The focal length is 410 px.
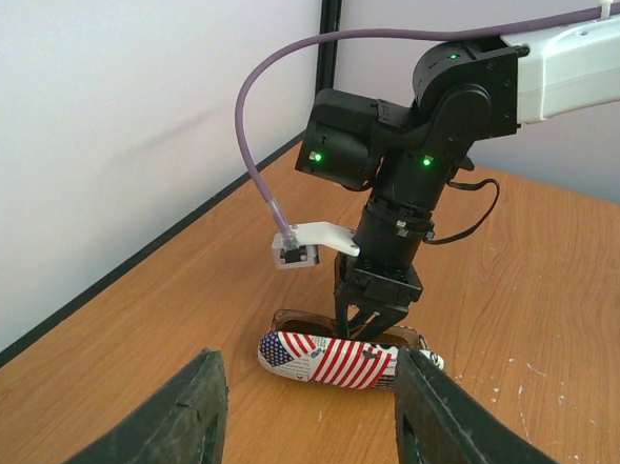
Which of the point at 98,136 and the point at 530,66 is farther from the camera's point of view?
the point at 98,136

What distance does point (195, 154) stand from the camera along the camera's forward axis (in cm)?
59.7

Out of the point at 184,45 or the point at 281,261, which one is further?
the point at 184,45

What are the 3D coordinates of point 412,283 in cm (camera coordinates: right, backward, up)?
(8.4, -34.2, -4.3)

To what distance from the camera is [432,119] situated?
286 millimetres

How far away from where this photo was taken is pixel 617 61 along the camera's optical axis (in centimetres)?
25.8

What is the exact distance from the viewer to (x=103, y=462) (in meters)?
0.053

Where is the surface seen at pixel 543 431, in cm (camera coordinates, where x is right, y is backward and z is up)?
(21.1, -37.3, -18.0)

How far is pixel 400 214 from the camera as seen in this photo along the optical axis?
32.4 cm

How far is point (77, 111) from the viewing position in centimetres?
40.8

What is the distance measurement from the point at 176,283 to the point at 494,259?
0.417 metres

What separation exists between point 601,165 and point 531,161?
0.110 metres

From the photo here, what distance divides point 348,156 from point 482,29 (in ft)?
0.414

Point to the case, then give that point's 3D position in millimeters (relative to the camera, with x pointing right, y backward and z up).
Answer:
(323,360), at (11, -351, -109)

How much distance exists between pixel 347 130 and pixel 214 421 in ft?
0.848

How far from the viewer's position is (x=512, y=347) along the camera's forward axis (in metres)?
0.446

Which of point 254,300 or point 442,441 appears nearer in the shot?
point 442,441

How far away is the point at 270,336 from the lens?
1.188 ft
